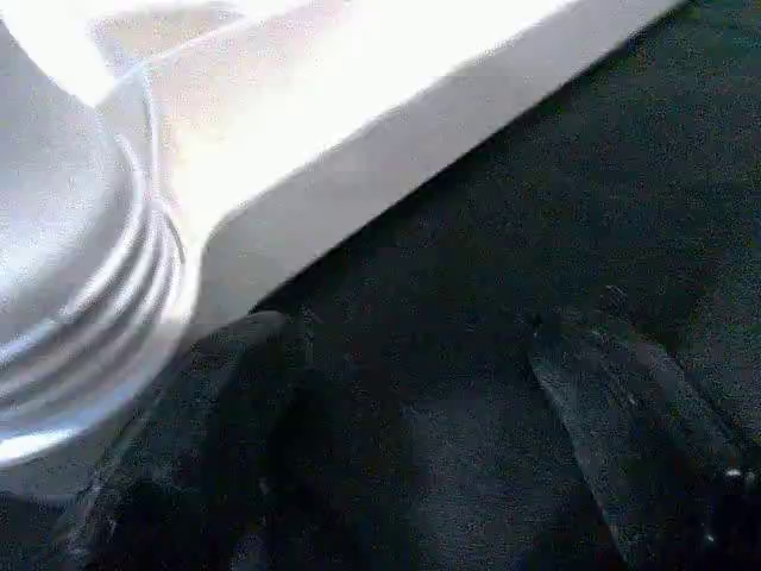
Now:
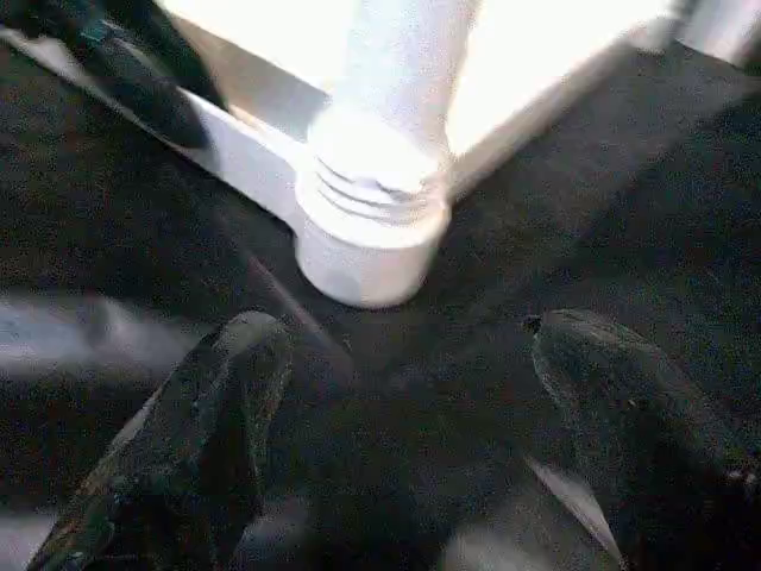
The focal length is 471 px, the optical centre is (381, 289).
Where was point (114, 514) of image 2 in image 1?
on the gripper
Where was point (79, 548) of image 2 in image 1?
on the gripper
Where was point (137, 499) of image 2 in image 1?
on the gripper
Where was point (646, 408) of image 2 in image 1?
on the gripper
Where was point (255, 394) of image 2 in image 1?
on the gripper
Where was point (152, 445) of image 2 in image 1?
on the gripper
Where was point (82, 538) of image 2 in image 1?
on the gripper
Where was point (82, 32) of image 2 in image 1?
out of view
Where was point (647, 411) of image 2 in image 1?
on the gripper
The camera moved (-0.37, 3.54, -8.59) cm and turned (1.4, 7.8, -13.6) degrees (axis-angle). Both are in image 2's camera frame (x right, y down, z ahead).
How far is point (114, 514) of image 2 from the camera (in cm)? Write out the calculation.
Match in image 1: it moves with the camera, so can't triangulate
Depth by eye ~ 5.3 cm
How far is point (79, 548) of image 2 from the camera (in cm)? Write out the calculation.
Match in image 1: it moves with the camera, so can't triangulate
Depth by eye ~ 5.3 cm
